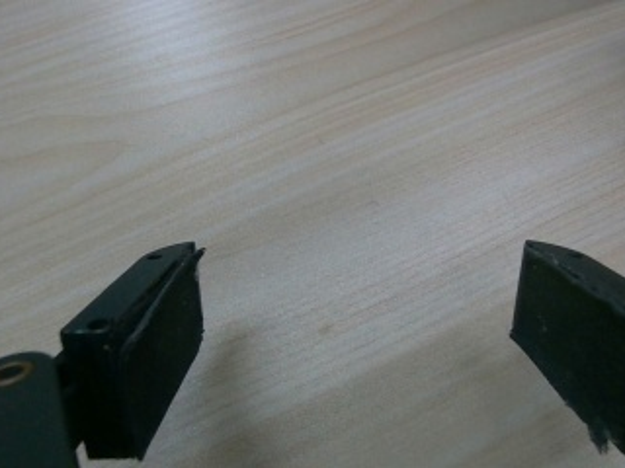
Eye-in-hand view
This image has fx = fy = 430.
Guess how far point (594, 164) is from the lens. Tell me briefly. The distance between the lens and point (594, 164) is 13.8 cm.
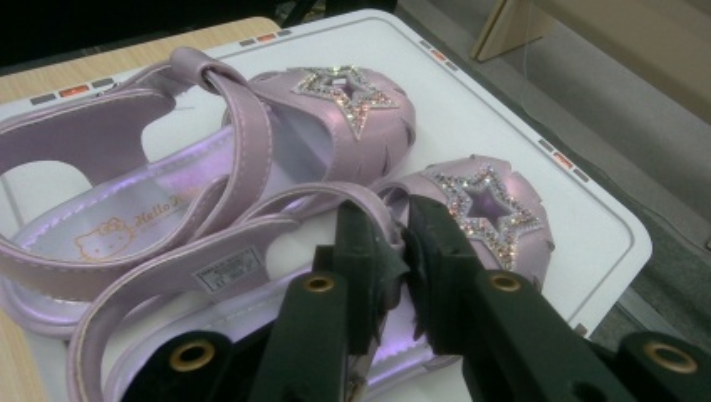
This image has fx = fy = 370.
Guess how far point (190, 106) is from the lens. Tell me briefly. The distance between the lens and point (190, 106) is 19.6 cm.
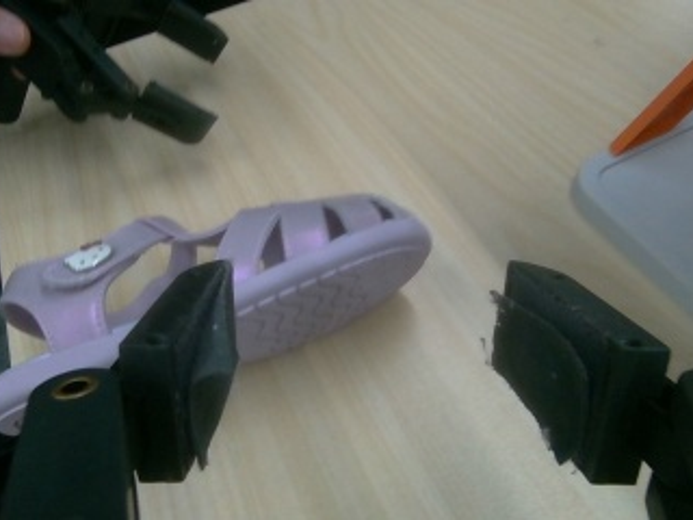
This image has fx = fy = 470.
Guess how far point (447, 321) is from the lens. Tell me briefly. The distance between the lens and point (447, 321) is 21.4 cm.
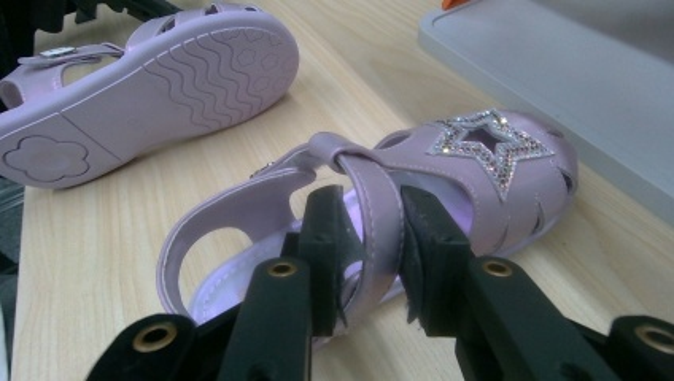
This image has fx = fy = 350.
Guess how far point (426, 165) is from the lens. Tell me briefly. The distance between the lens and point (426, 165) is 11.0 cm.
